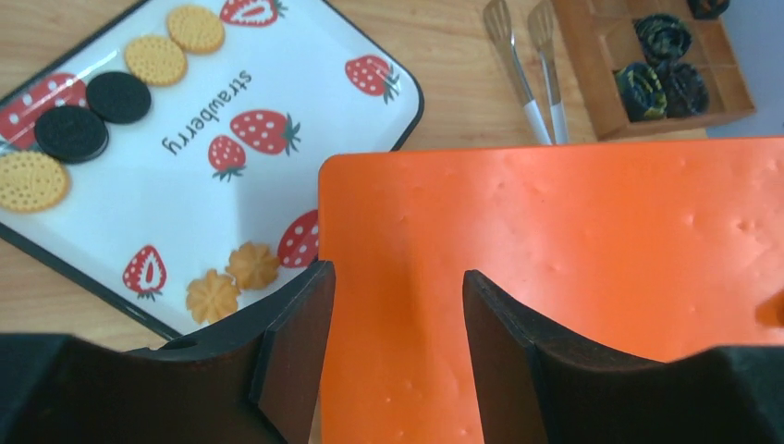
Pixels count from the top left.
### With respect to the cookie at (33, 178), does a leftward slide of the gripper in the camera image move it away from it or toward it?
toward it

### Would turning the camera right reduce the error in centring the cookie?
no

